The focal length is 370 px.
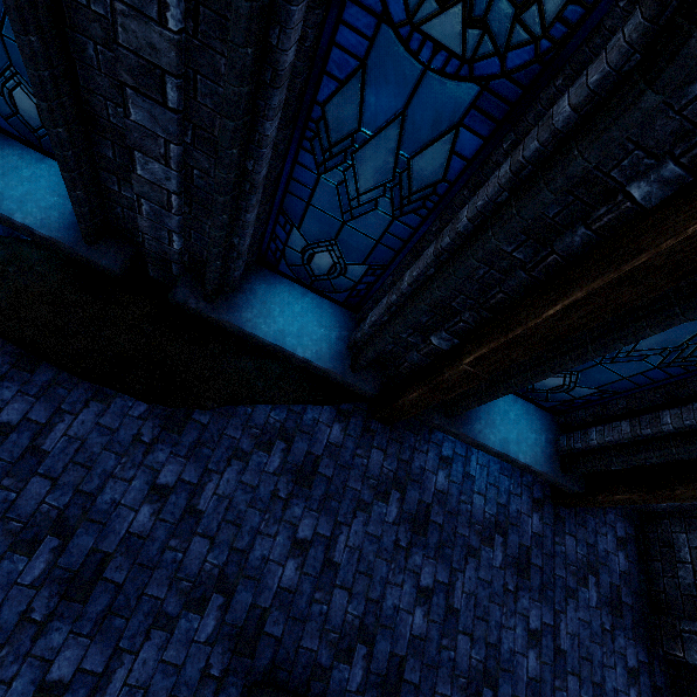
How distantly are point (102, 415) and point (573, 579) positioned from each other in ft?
19.5

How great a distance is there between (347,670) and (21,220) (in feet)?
17.4

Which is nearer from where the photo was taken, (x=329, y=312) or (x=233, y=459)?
(x=233, y=459)

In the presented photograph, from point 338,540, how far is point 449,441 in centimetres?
197

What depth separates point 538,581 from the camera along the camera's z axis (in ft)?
15.6

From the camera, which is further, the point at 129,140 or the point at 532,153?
the point at 129,140

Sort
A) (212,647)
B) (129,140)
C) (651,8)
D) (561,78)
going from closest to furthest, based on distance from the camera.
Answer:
(651,8) → (561,78) → (129,140) → (212,647)

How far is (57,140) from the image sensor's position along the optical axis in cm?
265

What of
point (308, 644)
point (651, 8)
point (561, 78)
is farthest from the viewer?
point (308, 644)

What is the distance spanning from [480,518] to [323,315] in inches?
127

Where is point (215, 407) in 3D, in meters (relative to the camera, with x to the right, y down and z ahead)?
(-1.46, 0.65, 4.10)

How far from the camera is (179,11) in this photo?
1.95 metres

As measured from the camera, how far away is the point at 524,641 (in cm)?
437

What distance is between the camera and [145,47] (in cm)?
213

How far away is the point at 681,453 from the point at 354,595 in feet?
11.4

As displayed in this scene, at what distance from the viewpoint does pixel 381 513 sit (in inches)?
171

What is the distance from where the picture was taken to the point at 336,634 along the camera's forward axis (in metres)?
3.69

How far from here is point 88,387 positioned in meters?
3.71

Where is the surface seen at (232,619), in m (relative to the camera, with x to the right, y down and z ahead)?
(-1.06, 2.46, 3.43)

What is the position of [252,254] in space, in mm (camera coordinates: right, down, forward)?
(-1028, -1005, 3942)

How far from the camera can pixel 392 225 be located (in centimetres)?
324

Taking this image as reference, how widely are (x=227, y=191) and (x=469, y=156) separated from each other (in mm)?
1709

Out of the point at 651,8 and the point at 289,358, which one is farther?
the point at 289,358
